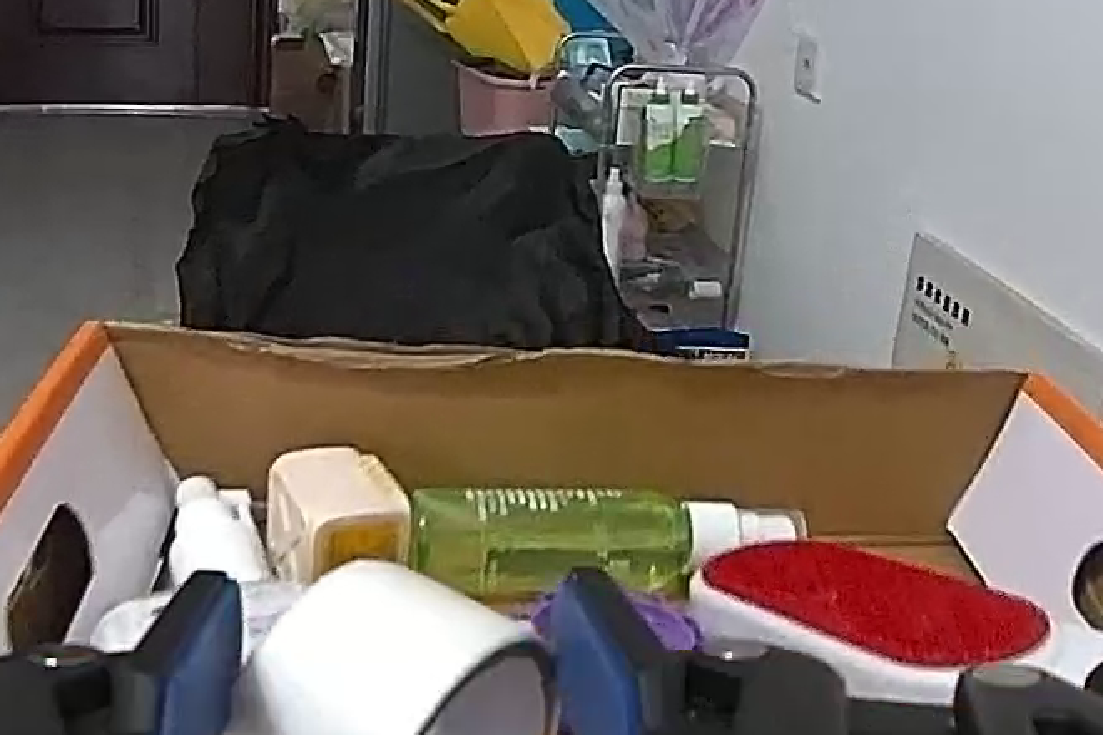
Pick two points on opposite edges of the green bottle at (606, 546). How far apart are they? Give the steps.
Actual size ≈ 10.4 cm
Opposite edges: (410, 546), (737, 546)
Size in pixels = 737 - 410 = 327 px
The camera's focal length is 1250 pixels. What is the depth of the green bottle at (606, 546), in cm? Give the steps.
Distance from the camera = focal length × actual size / size in pixels = 1250 × 10.4 / 327 = 39.8 cm
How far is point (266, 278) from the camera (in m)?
1.405
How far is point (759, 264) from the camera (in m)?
1.934
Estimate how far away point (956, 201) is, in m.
1.347
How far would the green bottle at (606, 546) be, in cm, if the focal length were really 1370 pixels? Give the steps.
Distance from the camera = focal length × actual size / size in pixels = 1370 × 10.4 / 327 = 43.6 cm
